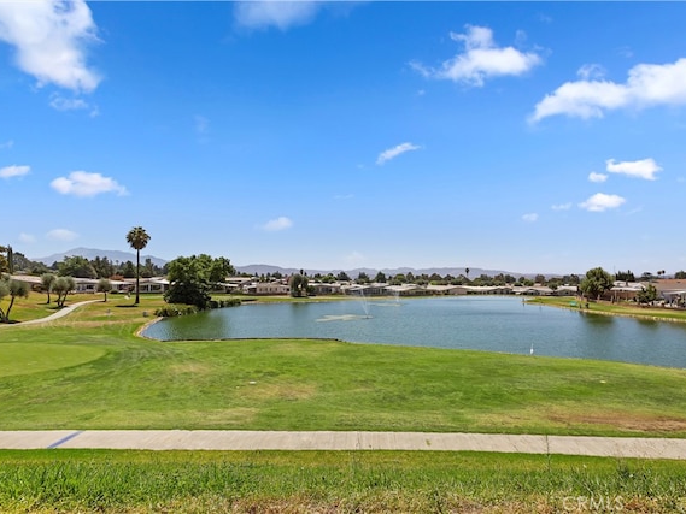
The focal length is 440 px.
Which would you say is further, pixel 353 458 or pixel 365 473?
pixel 353 458

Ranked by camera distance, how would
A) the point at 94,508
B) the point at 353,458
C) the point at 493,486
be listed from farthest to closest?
the point at 353,458
the point at 493,486
the point at 94,508

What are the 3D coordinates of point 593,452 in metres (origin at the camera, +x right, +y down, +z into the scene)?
(6.35, 4.97, 11.37)

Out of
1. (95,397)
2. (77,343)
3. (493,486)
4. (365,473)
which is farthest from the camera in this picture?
(77,343)

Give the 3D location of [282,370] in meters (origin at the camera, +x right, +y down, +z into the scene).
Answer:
(-3.08, 5.79, 22.56)

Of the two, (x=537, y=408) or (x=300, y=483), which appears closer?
(x=300, y=483)

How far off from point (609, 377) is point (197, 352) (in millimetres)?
23427

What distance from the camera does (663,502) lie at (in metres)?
6.00

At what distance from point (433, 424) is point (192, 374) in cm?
1283

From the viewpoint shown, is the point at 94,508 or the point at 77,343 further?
the point at 77,343

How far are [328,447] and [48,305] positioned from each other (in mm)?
71432

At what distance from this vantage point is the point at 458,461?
1033cm

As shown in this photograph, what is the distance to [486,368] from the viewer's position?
74.5 feet

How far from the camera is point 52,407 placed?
51.4 ft

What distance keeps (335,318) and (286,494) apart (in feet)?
201

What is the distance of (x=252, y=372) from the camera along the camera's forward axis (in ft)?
72.2

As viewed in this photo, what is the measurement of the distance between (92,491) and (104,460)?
3966mm

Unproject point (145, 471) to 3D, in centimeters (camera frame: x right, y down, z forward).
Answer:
(-354, 385, 789)

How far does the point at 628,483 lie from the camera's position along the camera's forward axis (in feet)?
22.6

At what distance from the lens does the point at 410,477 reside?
793cm

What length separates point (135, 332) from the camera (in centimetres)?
4660

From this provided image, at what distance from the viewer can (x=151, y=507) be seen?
5.86 meters

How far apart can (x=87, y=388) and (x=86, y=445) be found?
27.6 ft
